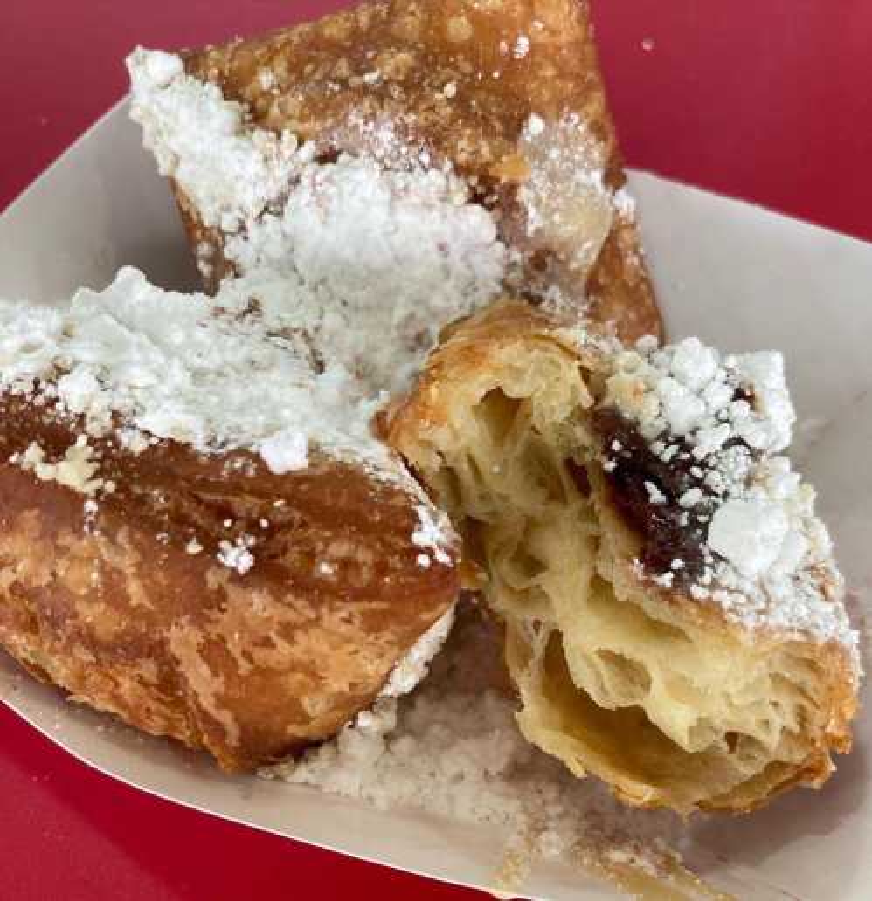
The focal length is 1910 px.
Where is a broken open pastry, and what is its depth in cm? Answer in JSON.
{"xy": [643, 554], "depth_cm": 23.9}
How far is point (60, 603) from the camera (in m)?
0.238
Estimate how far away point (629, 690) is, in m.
0.244
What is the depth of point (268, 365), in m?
0.256
